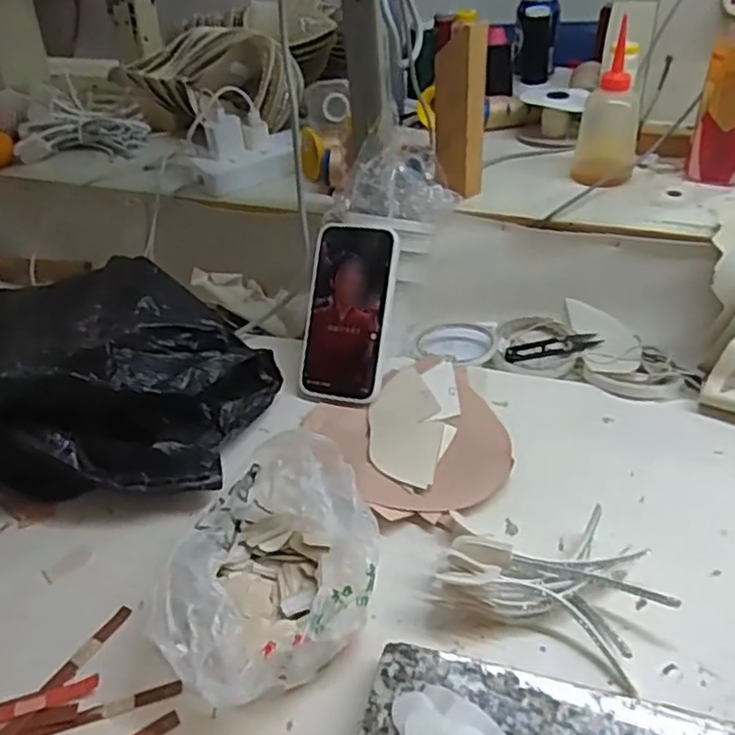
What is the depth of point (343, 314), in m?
0.661
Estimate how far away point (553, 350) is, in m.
0.721
